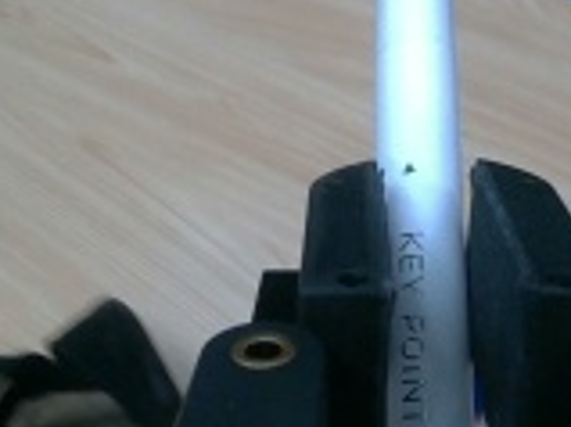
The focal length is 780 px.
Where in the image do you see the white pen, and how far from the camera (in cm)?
(414, 127), 11.4 cm

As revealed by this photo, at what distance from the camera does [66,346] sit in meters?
0.238

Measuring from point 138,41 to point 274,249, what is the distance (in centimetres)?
17.6

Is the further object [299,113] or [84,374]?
[299,113]

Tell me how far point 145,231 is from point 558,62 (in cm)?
23.4

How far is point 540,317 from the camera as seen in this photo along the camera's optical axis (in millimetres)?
73

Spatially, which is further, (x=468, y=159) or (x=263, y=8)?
(x=263, y=8)

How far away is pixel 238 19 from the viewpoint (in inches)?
18.03

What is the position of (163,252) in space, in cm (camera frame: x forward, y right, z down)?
(34.7, -5.2, 1.7)

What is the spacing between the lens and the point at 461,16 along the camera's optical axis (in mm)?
444

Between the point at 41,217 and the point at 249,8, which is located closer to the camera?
the point at 41,217

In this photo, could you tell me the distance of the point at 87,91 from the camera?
1.393 feet

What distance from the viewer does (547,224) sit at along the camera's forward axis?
86mm

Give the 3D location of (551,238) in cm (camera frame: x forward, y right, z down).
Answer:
(8.3, 2.9, 0.3)

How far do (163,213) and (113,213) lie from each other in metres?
0.023

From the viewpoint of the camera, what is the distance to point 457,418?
9.1cm

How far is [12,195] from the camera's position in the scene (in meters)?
0.377

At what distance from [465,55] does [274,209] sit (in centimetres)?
14.8
